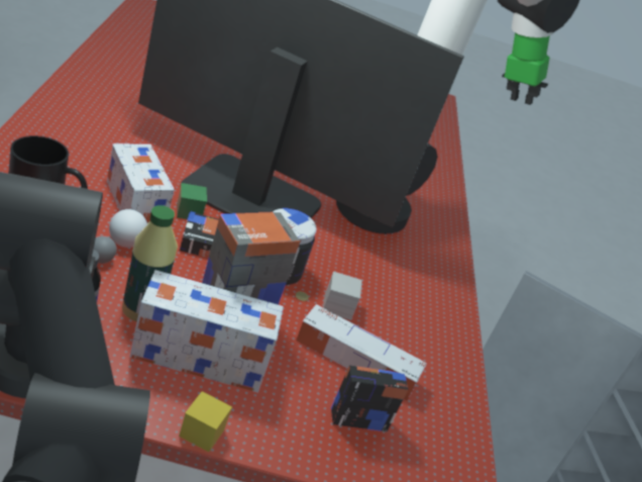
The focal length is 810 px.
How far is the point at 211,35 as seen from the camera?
4.356 feet

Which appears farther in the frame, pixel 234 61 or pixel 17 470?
pixel 234 61

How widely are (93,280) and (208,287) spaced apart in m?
0.145

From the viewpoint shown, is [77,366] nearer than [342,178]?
Yes

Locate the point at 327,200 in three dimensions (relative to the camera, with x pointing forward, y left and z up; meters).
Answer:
(1.509, -0.012, 0.075)

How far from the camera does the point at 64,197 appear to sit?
775 millimetres

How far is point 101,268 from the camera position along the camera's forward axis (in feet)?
3.860

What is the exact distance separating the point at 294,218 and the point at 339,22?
0.305m

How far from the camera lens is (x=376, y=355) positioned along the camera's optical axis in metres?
1.137

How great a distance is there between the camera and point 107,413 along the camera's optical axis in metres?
0.686

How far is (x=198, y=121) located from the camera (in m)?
1.412

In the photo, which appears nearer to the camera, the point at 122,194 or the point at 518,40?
the point at 122,194

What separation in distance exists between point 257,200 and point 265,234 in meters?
0.345

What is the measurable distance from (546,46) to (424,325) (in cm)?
63.2

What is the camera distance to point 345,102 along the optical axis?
1.288 m

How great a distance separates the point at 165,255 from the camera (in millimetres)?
1052

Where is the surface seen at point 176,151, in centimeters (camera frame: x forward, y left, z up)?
(149.5, 26.6, 16.5)

